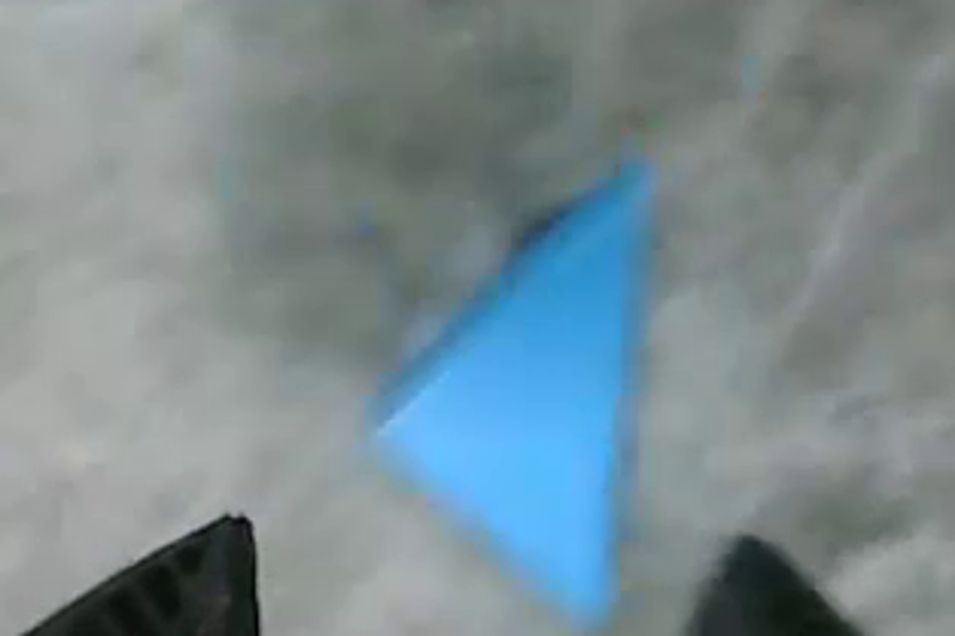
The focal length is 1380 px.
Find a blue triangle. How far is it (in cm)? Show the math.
Location: (506, 415)
Endpoints: (404, 371), (631, 394)
Size in pixels = sqrt((631 - 404)^2 + (394 - 371)^2) = 228 px
Actual size: about 2.2 cm
Distance = focal length * actual size / size in pixels = 1380 * 2.2 / 228 = 13.3 cm
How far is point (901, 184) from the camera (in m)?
0.134
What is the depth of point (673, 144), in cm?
13.3
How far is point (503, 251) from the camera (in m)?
0.138
